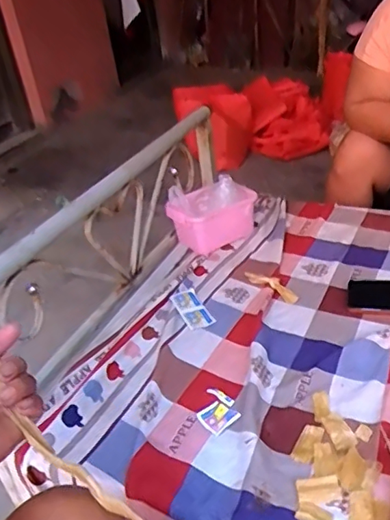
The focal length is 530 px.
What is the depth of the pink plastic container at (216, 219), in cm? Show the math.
Opposite edges: (165, 213), (253, 213)
Physical size ~ 18.6 cm
Size in the image = 253 - 165 = 88 px
Distance = focal length * physical size / size in the image = 530 * 18.6 / 88 = 112.0 cm
